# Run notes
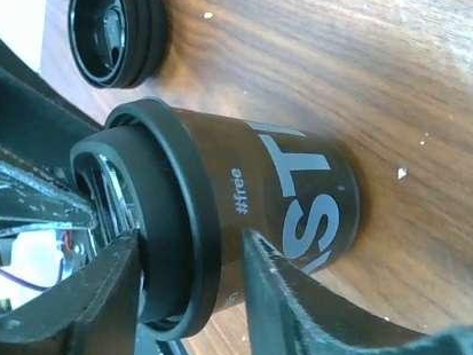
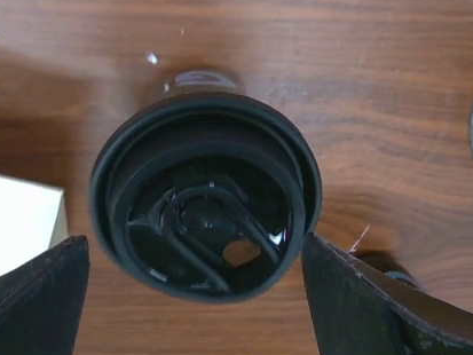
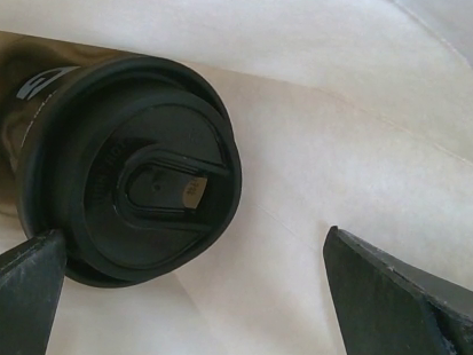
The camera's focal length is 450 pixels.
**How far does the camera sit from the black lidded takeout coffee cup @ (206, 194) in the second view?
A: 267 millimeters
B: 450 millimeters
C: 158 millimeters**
C: 158 millimeters

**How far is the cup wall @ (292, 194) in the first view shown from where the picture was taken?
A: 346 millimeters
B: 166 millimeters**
B: 166 millimeters

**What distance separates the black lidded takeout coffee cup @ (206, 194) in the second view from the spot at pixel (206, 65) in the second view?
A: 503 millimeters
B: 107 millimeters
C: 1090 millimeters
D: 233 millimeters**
B: 107 millimeters

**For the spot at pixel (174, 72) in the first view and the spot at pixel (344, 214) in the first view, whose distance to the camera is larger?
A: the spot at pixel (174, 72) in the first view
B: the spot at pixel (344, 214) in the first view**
A: the spot at pixel (174, 72) in the first view

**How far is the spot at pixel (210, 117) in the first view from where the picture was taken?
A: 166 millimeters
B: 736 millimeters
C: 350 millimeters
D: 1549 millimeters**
A: 166 millimeters

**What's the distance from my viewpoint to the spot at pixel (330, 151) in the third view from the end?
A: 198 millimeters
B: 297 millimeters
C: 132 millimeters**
A: 198 millimeters

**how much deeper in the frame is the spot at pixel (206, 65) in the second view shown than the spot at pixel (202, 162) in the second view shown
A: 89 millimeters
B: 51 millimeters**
A: 89 millimeters

